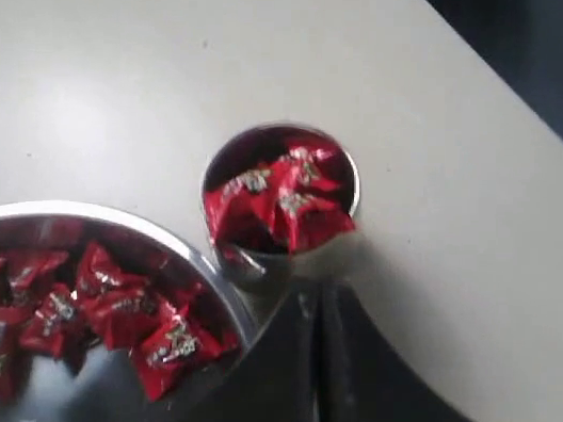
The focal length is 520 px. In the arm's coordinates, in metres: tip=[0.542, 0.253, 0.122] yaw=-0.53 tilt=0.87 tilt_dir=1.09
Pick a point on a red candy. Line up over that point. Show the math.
Red candy: at (53, 333)
Where the gripper would land: (333, 395)
Gap right in the picture ≈ -0.129 m
Gap up in the picture ≈ 0.025 m
Picture right, in the arm's axes = (cos(yaw), sin(yaw)) = (cos(-0.53), sin(-0.53)) = (0.863, -0.506)
Picture up, in the arm's axes = (-sin(yaw), cos(yaw)) = (0.506, 0.863)
Move = gap right × picture right + gap up × picture up = -0.129 × (0.863, -0.506) + 0.025 × (0.506, 0.863) = (-0.099, 0.087) m
New position = tip + move = (0.542, 0.253) + (-0.099, 0.087) = (0.443, 0.340) m
Distance to move = √((-0.099)² + 0.087²) = 0.132 m
Lined up before the move (within 0.02 m)? 0.132 ≥ 0.02, so no
